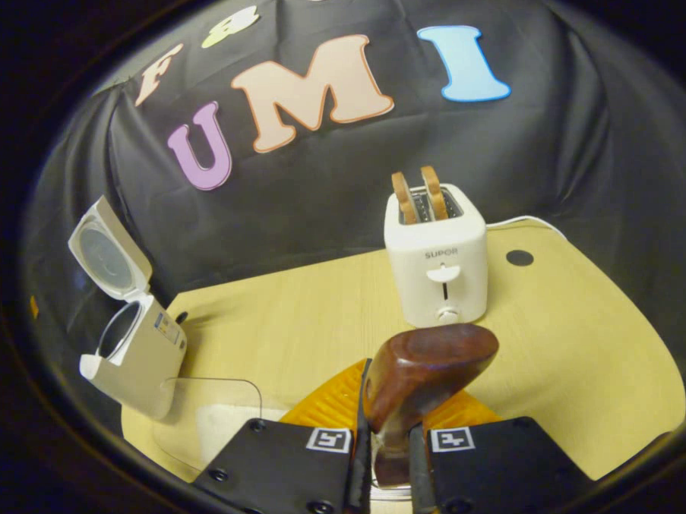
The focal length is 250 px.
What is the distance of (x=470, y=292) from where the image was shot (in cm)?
28.1

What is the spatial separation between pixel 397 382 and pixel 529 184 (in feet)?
2.178

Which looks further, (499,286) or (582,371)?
(499,286)

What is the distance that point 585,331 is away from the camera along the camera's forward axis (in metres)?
0.205

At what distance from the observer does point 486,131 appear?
1.440ft

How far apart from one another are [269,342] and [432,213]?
38.8cm

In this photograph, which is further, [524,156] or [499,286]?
[524,156]

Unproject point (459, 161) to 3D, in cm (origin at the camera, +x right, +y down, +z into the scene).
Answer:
(27.2, -27.2, 50.6)

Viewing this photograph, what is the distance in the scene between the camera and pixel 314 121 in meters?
0.531

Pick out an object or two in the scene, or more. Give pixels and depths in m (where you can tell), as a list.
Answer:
- cooker (137,356)
- dark wooden spoon (425,361): 0.059 m
- wooden table (588,342): 0.189 m
- white toaster (437,262): 0.265 m
- clear container (213,418)

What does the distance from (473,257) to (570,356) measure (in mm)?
222

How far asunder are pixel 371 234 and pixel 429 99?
454 millimetres

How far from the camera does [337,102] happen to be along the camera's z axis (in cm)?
49.4

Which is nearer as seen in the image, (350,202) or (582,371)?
(582,371)

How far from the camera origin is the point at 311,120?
53.1cm

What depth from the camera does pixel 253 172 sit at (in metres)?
0.637

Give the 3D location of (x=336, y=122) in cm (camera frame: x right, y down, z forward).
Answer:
(-3.3, -38.0, 52.7)

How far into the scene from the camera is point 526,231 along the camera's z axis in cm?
46.0
